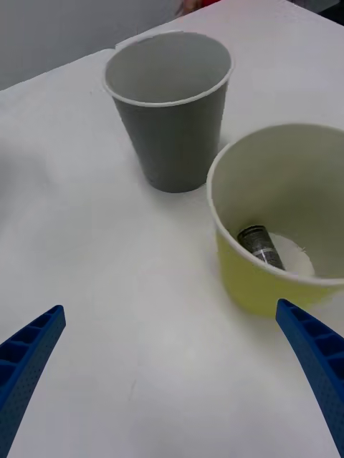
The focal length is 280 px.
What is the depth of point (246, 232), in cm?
46.3
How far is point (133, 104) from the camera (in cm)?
38.0
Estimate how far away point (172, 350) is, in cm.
43.0
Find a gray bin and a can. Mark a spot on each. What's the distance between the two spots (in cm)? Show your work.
Gray bin: pixel (173, 144), depth ~ 44.7 cm
Can: pixel (259, 245), depth ~ 44.0 cm
Difference in the image plane ~ 20.9 cm
Depth difference = 44.7 - 44.0 = 0.7 cm
Distance = sqrt(difference in the image plane**2 + depth difference**2) = sqrt(20.9**2 + 0.7**2) = 20.9 cm
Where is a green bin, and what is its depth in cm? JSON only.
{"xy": [251, 287], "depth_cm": 32.8}
